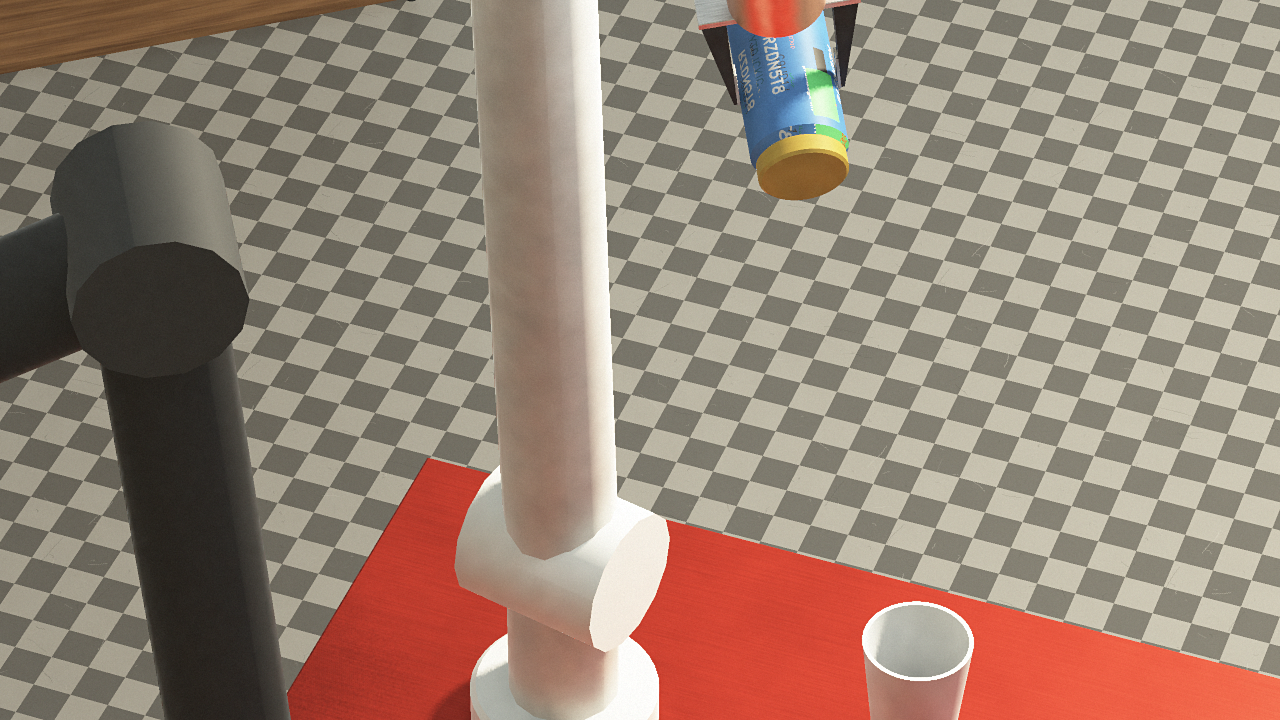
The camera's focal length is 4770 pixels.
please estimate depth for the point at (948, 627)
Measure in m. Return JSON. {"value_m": 3.20}
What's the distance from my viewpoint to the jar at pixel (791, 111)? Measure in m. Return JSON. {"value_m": 3.17}
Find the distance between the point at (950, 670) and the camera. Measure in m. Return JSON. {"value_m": 3.22}
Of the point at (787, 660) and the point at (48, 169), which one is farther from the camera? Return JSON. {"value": "point at (48, 169)"}
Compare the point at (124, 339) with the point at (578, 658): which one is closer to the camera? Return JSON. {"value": "point at (124, 339)"}
